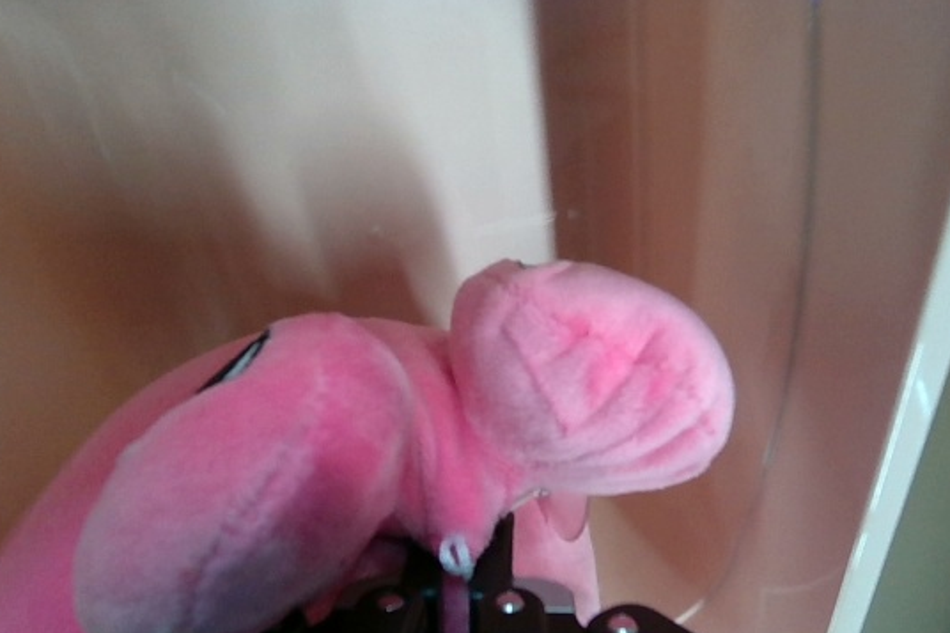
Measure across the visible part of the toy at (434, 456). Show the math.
True size ≈ 14.7 cm
Endpoints: (14, 533), (731, 403)
Size in pixels = √((731 - 14)² + (533 - 403)²) = 729 px
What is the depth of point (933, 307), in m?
0.154
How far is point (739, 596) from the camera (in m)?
0.246
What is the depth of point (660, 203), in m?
0.257
